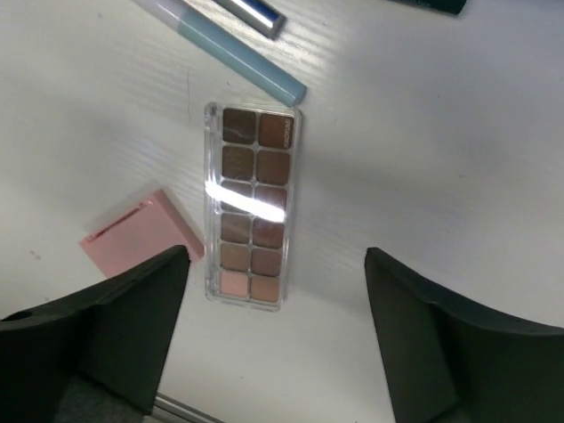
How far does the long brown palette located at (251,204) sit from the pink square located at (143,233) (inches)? 3 inches
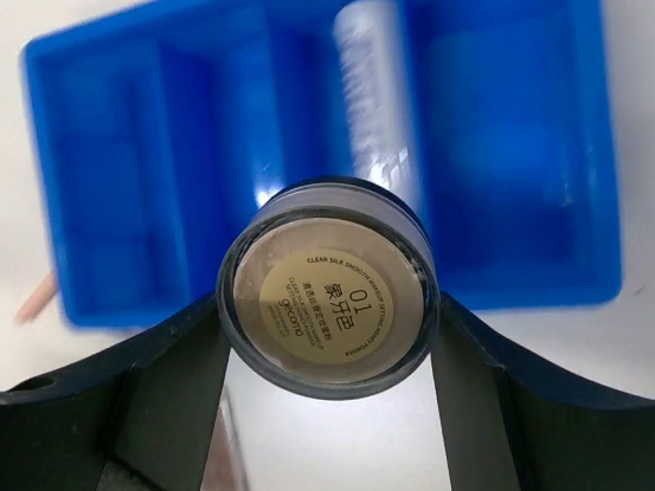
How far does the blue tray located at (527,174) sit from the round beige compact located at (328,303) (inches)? 8 inches
